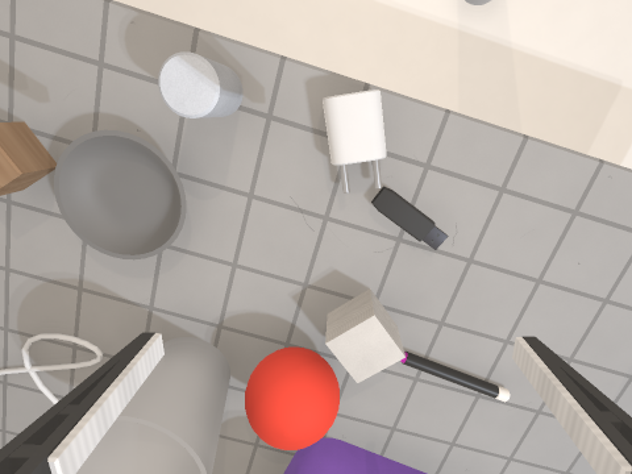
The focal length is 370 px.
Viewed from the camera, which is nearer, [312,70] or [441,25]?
[312,70]

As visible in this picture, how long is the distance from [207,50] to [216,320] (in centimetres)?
17.3

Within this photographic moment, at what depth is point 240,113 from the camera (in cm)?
22.2

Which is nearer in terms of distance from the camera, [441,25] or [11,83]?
[11,83]

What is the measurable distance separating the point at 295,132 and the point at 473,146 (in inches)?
4.19

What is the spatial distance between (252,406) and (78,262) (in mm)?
152

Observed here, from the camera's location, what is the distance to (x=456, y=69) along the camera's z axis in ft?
2.583

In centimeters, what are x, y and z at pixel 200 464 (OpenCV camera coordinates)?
(-5.9, 11.7, 19.5)

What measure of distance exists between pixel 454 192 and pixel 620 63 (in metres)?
0.844

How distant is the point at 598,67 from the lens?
2.518 ft

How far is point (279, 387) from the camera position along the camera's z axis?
0.724 feet

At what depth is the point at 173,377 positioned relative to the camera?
225 mm

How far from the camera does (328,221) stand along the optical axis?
239 millimetres

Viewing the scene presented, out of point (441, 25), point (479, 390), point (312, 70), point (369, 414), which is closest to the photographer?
point (312, 70)

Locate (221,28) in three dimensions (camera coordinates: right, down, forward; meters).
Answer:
(-0.196, -0.438, 0.794)

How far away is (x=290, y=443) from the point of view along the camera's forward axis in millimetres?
220

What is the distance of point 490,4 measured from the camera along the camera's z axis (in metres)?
0.746
